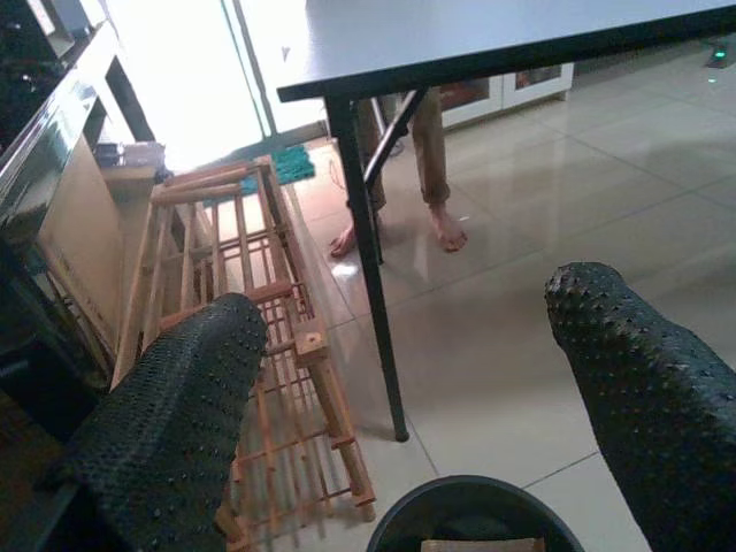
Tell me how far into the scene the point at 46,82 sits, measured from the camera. Approximately 73.5cm.
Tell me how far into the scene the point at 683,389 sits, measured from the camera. Approximately 6.2cm.
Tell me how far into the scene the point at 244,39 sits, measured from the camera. Approximately 176.7cm.
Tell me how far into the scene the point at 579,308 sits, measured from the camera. Approximately 8.5cm.
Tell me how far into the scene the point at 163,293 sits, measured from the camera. Approximately 64.8cm.
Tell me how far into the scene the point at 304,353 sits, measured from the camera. Approximately 51.5cm.
